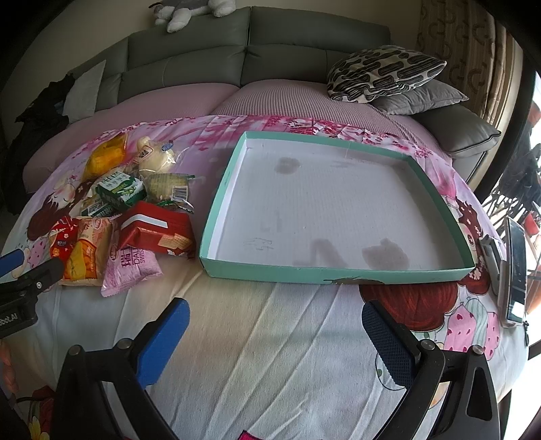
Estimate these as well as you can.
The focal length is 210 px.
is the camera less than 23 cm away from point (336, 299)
yes
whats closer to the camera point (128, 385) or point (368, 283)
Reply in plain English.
Out of point (128, 385) and point (368, 283), closest to the camera is point (128, 385).
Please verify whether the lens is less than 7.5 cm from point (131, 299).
no
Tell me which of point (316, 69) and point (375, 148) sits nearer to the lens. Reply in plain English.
Between point (316, 69) and point (375, 148), the lens is nearest to point (375, 148).
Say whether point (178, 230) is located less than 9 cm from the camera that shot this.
no
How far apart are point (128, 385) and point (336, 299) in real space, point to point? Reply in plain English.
Taking depth into account, point (128, 385) and point (336, 299) are 16 cm apart.
